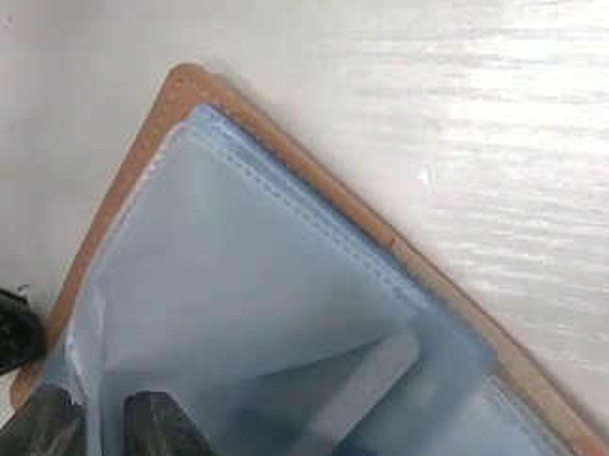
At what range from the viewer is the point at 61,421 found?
4.65 inches

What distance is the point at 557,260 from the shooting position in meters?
0.14

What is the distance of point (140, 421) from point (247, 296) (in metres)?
0.04

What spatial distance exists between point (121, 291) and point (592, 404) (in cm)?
8.0

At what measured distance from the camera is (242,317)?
0.15m

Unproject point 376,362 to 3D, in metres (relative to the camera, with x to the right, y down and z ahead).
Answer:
(0.012, 0.023, 0.144)

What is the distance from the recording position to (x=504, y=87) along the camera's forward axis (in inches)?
5.57

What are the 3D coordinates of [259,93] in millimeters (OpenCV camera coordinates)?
(-10, -27, 168)

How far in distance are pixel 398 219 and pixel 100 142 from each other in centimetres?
7.9

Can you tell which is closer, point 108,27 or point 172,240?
point 172,240

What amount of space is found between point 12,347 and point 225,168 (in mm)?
74

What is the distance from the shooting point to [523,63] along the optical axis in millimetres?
140

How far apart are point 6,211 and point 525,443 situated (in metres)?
0.14

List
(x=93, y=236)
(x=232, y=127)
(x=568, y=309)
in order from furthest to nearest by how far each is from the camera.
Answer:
(x=93, y=236) → (x=232, y=127) → (x=568, y=309)

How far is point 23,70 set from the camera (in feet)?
0.69

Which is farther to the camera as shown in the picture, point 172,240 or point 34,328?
point 34,328

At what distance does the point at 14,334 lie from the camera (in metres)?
0.19

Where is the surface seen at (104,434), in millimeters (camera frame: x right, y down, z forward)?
(-36, 37, 141)

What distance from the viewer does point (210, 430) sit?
0.15m

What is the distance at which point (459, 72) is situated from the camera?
0.478 ft

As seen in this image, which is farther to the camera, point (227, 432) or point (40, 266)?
point (40, 266)

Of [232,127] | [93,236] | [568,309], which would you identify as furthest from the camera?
[93,236]

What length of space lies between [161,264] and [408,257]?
0.146ft
